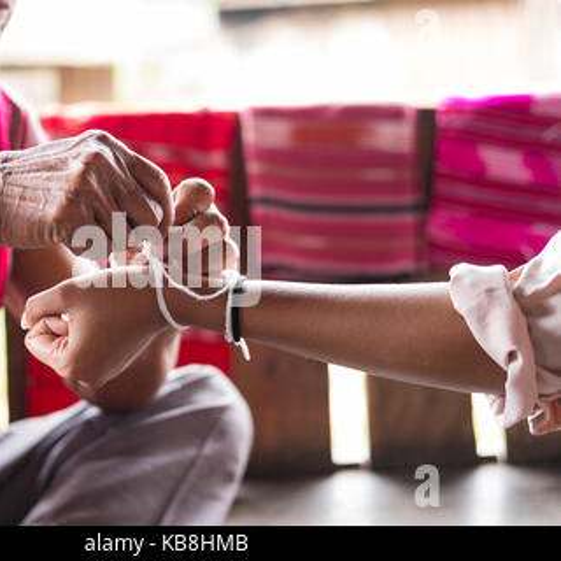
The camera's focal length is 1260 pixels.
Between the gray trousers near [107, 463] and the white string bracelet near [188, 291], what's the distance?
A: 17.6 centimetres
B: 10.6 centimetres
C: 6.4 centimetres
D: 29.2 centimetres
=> D
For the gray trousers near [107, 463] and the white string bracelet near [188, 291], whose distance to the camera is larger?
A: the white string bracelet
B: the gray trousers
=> B
